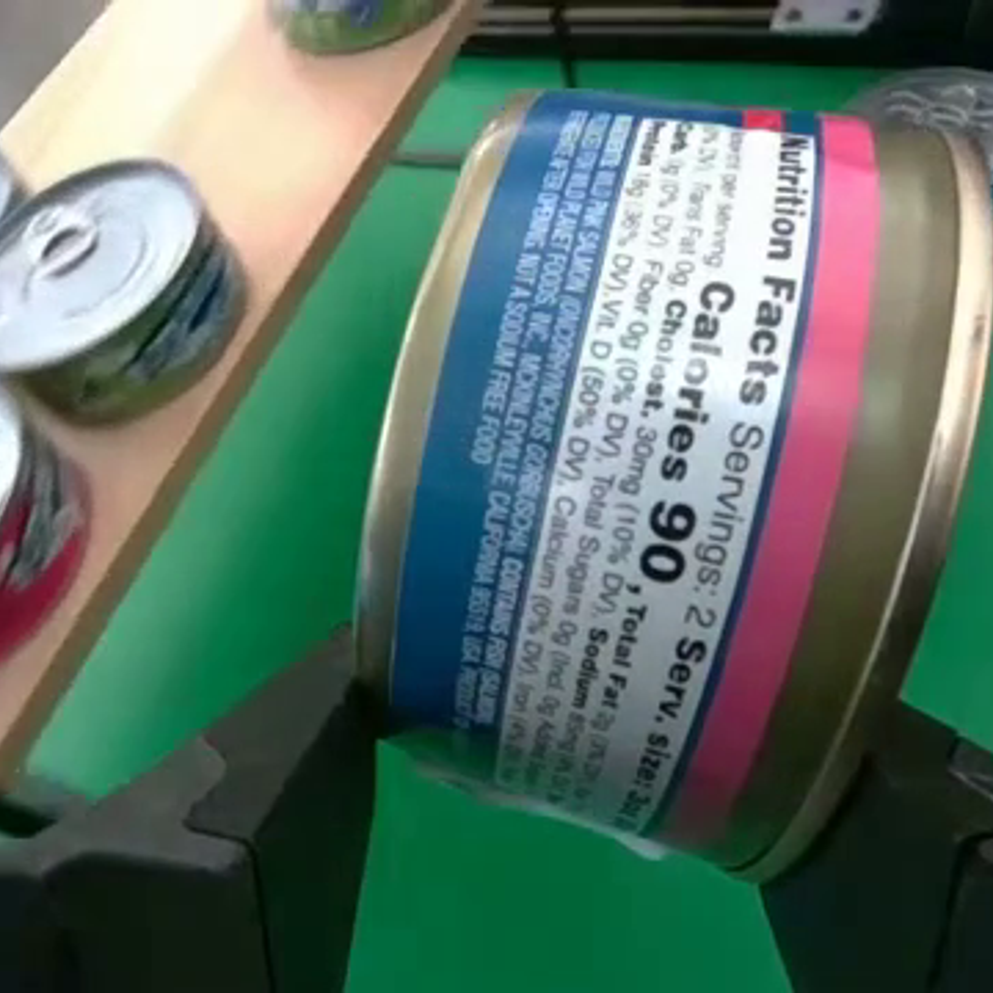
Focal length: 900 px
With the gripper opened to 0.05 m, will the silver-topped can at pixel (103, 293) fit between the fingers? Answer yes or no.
no
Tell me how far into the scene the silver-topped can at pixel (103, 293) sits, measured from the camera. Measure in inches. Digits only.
10.3
